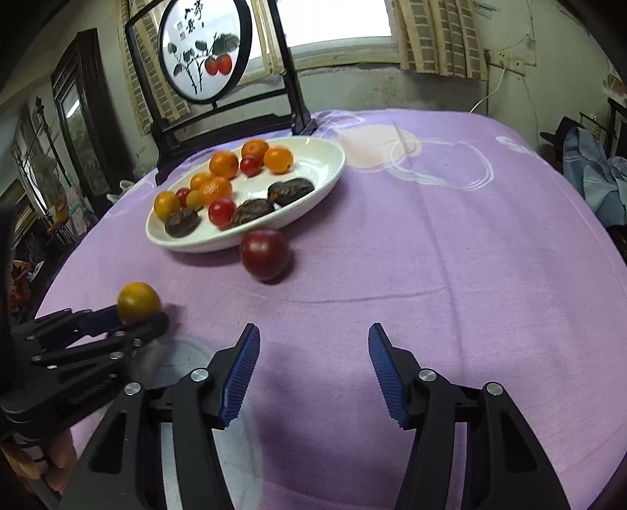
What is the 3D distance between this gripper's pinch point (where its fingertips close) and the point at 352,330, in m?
0.028

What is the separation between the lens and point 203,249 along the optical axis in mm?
192

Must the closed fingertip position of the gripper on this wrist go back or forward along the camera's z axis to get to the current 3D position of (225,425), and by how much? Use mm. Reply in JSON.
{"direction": "back", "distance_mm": 67}

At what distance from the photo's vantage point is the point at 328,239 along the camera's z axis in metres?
0.205

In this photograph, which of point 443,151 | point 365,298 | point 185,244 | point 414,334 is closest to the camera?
point 414,334

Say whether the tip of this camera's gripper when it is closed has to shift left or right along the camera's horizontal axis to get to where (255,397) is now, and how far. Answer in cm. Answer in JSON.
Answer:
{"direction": "left", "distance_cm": 3.6}

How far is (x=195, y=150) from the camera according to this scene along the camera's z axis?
1.493ft

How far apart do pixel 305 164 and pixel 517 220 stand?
0.873 feet

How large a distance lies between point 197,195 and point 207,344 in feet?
0.649

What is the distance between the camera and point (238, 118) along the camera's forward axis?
96.4 cm

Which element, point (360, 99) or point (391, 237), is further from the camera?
point (360, 99)

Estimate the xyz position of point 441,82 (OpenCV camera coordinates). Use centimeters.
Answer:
(51.3, -74.4, 65.7)

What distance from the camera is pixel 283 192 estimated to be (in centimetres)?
21.0

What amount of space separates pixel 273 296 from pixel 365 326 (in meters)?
0.070

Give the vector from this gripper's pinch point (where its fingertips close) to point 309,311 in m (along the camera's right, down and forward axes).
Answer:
(-0.004, -0.007, 0.031)

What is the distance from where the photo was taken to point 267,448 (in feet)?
0.336

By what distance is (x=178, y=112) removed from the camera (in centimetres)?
85.5

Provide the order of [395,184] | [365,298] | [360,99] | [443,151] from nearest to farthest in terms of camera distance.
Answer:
[365,298], [395,184], [443,151], [360,99]

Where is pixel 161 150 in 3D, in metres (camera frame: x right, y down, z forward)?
(-0.362, -0.278, 0.438)

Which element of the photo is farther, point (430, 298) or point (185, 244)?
point (185, 244)

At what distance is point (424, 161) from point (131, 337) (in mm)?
337

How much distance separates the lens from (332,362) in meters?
0.133

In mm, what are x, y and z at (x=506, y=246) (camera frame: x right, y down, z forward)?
(161, -17, 154)

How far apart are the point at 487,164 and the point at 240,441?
1.229 feet

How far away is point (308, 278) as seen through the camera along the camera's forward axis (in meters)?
0.180

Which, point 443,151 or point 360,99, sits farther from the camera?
point 360,99

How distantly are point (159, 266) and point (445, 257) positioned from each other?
0.912 feet
